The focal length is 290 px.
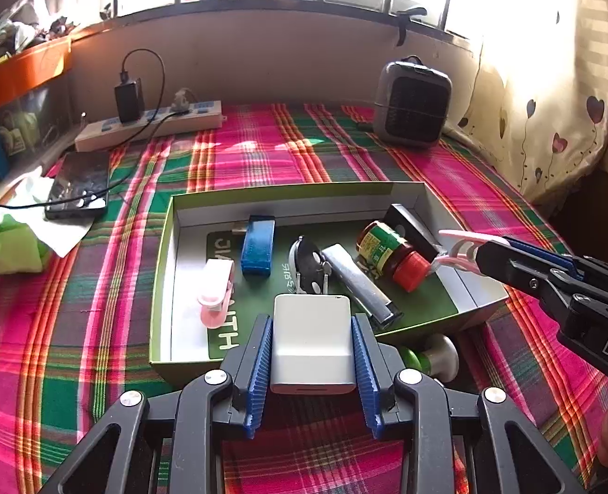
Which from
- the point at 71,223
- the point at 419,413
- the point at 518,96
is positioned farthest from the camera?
the point at 518,96

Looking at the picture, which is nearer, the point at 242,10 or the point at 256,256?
the point at 256,256

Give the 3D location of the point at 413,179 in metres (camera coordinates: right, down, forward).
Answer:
(0.142, -0.089, 0.347)

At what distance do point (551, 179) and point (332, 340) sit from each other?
26.56 inches

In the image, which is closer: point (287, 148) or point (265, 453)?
point (265, 453)

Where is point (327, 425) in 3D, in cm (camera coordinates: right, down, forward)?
(1.3, 10.2, 14.2)

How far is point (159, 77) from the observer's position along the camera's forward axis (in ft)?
1.457

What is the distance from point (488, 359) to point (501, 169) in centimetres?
52.1

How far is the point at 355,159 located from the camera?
36.4 centimetres

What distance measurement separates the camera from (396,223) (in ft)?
0.795

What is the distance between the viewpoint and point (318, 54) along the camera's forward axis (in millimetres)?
474

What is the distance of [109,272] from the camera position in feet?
0.655

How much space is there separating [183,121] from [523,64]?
27.32 inches

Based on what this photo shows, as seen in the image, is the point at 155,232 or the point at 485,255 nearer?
the point at 485,255

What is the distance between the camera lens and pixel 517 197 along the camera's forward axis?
0.365m

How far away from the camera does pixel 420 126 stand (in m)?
0.390

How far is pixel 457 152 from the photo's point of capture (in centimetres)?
44.7

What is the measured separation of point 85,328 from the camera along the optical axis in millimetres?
161

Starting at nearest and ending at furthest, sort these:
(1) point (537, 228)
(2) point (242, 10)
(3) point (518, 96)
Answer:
(1) point (537, 228) → (2) point (242, 10) → (3) point (518, 96)

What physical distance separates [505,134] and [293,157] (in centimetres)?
50.2

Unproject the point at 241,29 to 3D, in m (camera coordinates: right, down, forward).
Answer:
(-0.120, -0.411, 0.418)

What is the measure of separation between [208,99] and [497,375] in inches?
24.32

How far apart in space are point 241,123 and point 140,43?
0.301 m
